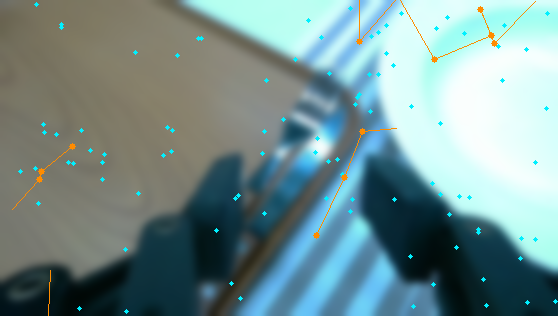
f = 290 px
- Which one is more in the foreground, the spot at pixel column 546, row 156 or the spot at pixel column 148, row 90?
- The spot at pixel column 546, row 156
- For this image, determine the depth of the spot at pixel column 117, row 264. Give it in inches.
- 2.6 in
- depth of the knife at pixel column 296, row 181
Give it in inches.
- 7.0 in
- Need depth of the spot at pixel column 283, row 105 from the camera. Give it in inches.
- 8.2 in
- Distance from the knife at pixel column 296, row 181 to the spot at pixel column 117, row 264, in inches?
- 4.8 in
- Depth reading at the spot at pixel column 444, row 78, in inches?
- 7.6 in
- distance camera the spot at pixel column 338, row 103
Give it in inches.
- 7.9 in
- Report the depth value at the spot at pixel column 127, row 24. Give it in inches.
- 10.3 in
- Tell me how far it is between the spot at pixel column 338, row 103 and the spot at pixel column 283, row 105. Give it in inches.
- 1.5 in
